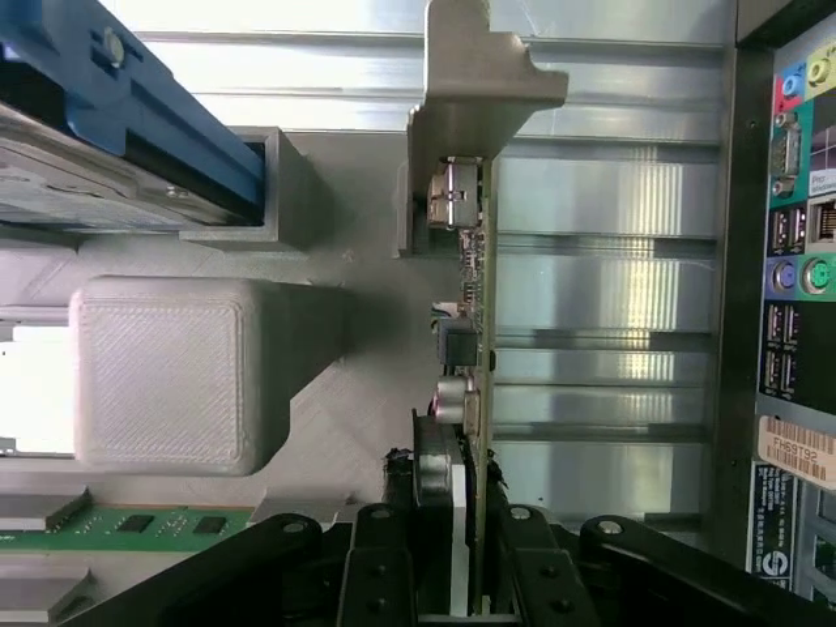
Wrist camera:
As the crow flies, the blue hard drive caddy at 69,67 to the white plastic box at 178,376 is 4.8cm.
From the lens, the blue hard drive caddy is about 7.4cm away.
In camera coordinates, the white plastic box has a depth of 6.9cm.
